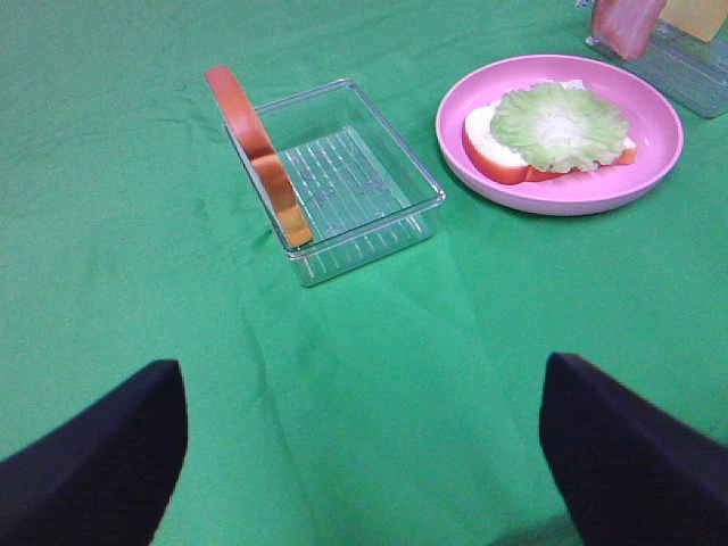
so where's the bread slice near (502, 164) relative to the camera? x, y, z please, in m, axes x right, y forward, z up.
(0.121, 0.485, 0.072)
